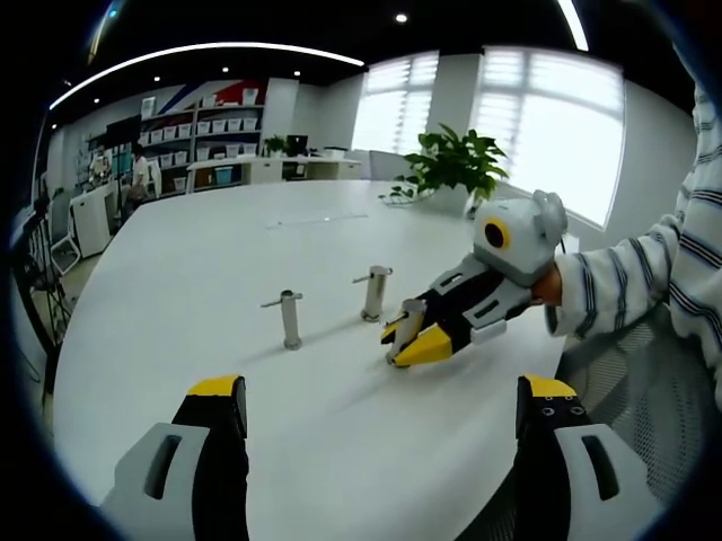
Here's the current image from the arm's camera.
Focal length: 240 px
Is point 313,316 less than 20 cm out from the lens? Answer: No
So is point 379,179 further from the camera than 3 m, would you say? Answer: No
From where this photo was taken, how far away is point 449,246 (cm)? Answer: It's about 54.8 cm away.
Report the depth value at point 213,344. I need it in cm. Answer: Roughly 19.9 cm.
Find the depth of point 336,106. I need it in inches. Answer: It's about 160.8 in away.
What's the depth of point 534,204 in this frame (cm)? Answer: Somewhere near 16.3 cm.
